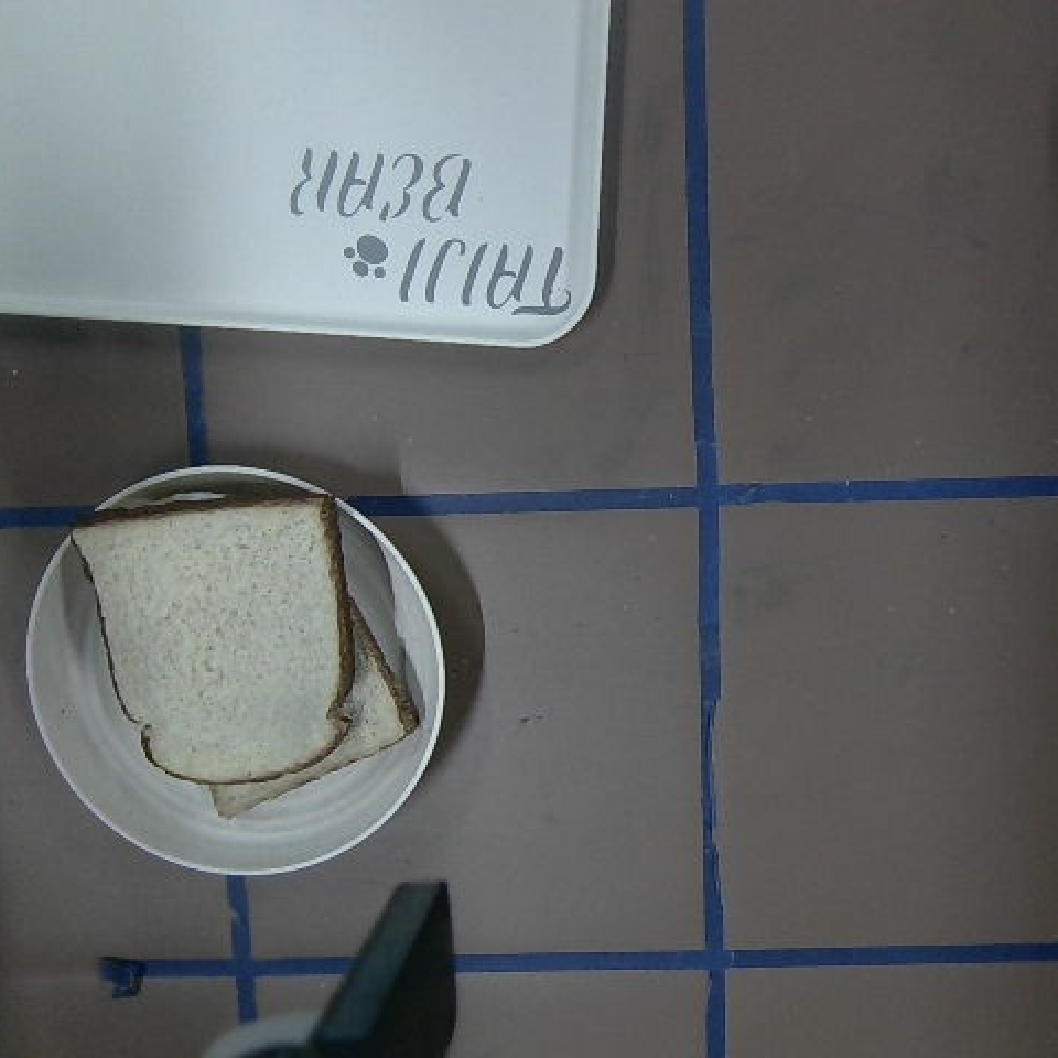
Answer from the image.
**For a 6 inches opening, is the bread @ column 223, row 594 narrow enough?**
yes

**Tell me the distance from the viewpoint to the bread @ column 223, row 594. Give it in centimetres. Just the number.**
46.2

